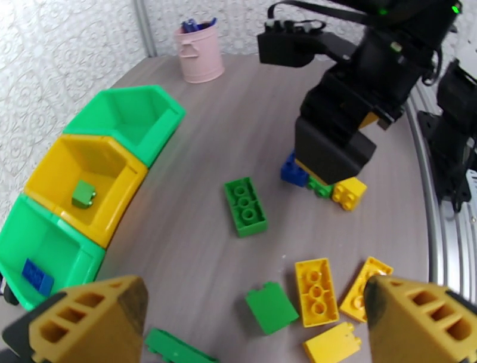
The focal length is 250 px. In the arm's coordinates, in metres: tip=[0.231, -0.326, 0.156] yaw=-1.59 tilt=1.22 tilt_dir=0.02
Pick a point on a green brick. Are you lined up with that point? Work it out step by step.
Green brick: at (273, 311)
Spot straight below the gripper: (266, 327)
Offset right in the picture ~ 0.007 m
Offset up in the picture ~ 0.013 m
Picture right, in the arm's axes = (cos(yaw), sin(yaw)) = (cos(-1.59), sin(-1.59)) = (-0.019, -1.000)
Picture up, in the arm's axes = (-sin(yaw), cos(yaw)) = (1.000, -0.019)
Move = offset right * picture right + offset up * picture up = 0.007 * (-0.019, -1.000) + 0.013 * (1.000, -0.019) = (0.013, -0.007) m
Target = tip + move = (0.231, -0.326) + (0.013, -0.007) = (0.244, -0.333) m
Length of the move = sqrt(0.013**2 + (-0.007)**2) = 0.015 m
Lined up (within 0.02 m)? 0.015 < 0.02, so yes
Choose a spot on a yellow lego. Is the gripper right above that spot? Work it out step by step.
Yellow lego: at (318, 304)
Spot straight below the gripper: (266, 327)
Offset right in the picture ~ 0.048 m
Offset up in the picture ~ 0.020 m
Picture right, in the arm's axes = (cos(yaw), sin(yaw)) = (cos(-1.59), sin(-1.59)) = (-0.019, -1.000)
Picture up, in the arm's axes = (-sin(yaw), cos(yaw)) = (1.000, -0.019)
Move = offset right * picture right + offset up * picture up = 0.048 * (-0.019, -1.000) + 0.020 * (1.000, -0.019) = (0.019, -0.048) m
Target = tip + move = (0.231, -0.326) + (0.019, -0.048) = (0.250, -0.374) m
Length of the move = sqrt(0.019**2 + (-0.048)**2) = 0.052 m
Lined up (within 0.02 m)? 0.052 >= 0.02, so no
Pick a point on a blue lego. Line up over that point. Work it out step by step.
Blue lego: at (292, 174)
Spot straight below the gripper: (266, 327)
Offset right in the picture ~ 0.037 m
Offset up in the picture ~ 0.171 m
Picture right, in the arm's axes = (cos(yaw), sin(yaw)) = (cos(-1.59), sin(-1.59)) = (-0.019, -1.000)
Picture up, in the arm's axes = (-sin(yaw), cos(yaw)) = (1.000, -0.019)
Move = offset right * picture right + offset up * picture up = 0.037 * (-0.019, -1.000) + 0.171 * (1.000, -0.019) = (0.170, -0.040) m
Target = tip + move = (0.231, -0.326) + (0.170, -0.040) = (0.401, -0.366) m
Length of the move = sqrt(0.170**2 + (-0.040)**2) = 0.175 m
Lined up before moving (within 0.02 m)? 0.175 >= 0.02, so no
